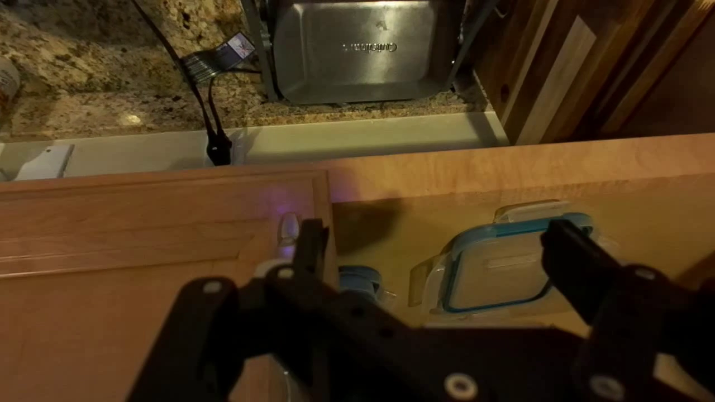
Give an estimate of the distance between point (x=20, y=236) and the plug near (x=218, y=151).
Answer:
Approximately 46.1cm.
For this image, is the camera closer to the blue-trimmed lidded container near (x=503, y=262) or not, when compared with the plug near (x=218, y=151)? Reply YES or NO.
Answer:
YES.
From where this photo was taken, how far away is the bottom shelf near (x=642, y=223)?
Answer:
Approximately 35.6cm.
Depth-wise, point (x=20, y=236) or point (x=405, y=253): which comes first?
Answer:
Point (x=20, y=236).
Estimate the true distance between the blue-trimmed lidded container near (x=503, y=262) and the bottom shelf near (x=642, y=223).
Answer:
Approximately 12.1cm.
